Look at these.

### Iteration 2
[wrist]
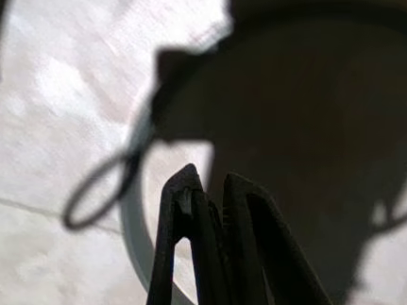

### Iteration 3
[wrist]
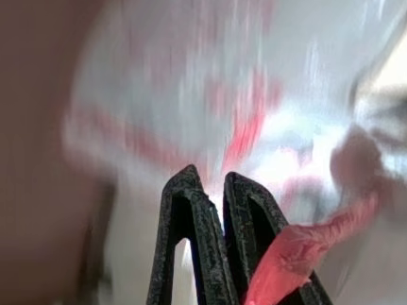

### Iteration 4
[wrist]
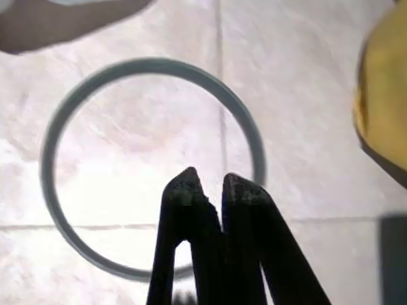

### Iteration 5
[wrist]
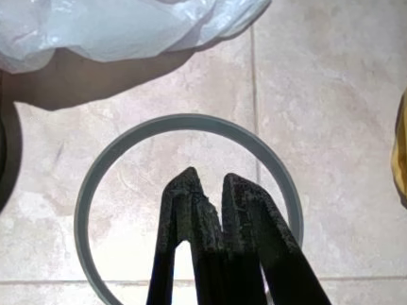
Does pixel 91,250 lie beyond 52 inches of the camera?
nope

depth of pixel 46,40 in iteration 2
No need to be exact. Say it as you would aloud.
fifteen inches

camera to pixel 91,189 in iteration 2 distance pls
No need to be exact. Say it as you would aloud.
sixteen inches

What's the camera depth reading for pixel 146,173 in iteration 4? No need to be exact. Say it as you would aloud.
twenty-eight inches

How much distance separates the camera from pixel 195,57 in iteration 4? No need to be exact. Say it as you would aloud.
twenty-nine inches

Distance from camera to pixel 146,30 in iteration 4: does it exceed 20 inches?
yep

